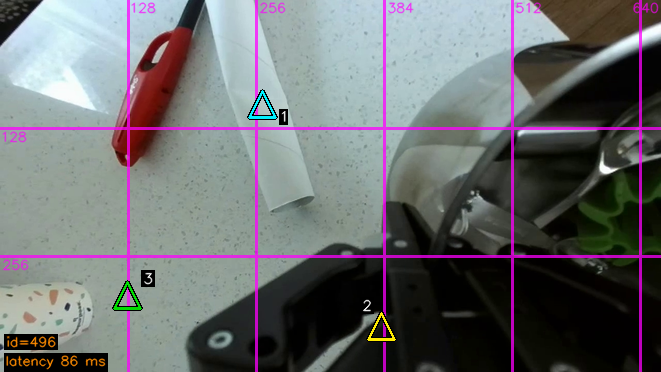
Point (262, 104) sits 335 millimeters from the camera.
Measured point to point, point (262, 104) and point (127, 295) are 255 millimeters apart.
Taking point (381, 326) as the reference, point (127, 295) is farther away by 312 millimeters.
